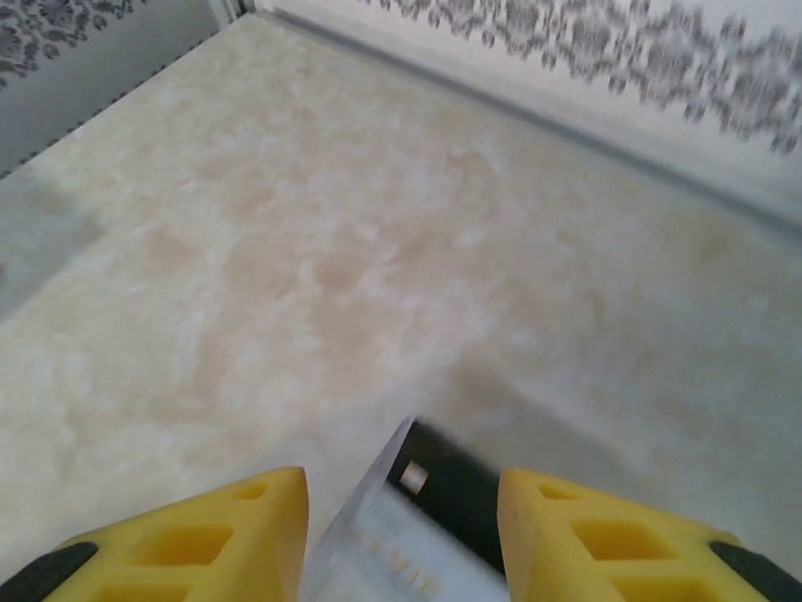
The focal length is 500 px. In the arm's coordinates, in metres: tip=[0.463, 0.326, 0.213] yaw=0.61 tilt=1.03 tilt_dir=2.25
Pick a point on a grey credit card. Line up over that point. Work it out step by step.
Grey credit card: at (414, 536)
Spot straight below the gripper: (441, 566)
Gap right in the picture ≈ -0.012 m
Gap up in the picture ≈ 0.013 m
Picture right, in the arm's axes = (cos(yaw), sin(yaw)) = (cos(0.61), sin(0.61)) = (0.820, 0.573)
Picture up, in the arm's axes = (-sin(yaw), cos(yaw)) = (-0.573, 0.820)
Move = gap right * picture right + gap up * picture up = -0.012 * (0.820, 0.573) + 0.013 * (-0.573, 0.820) = (-0.017, 0.004) m
New position = tip + move = (0.463, 0.326) + (-0.017, 0.004) = (0.446, 0.330) m
Length of the move = sqrt((-0.017)^2 + 0.004^2) = 0.017 m
Lined up already (within 0.02 m)? 0.017 < 0.02, so yes
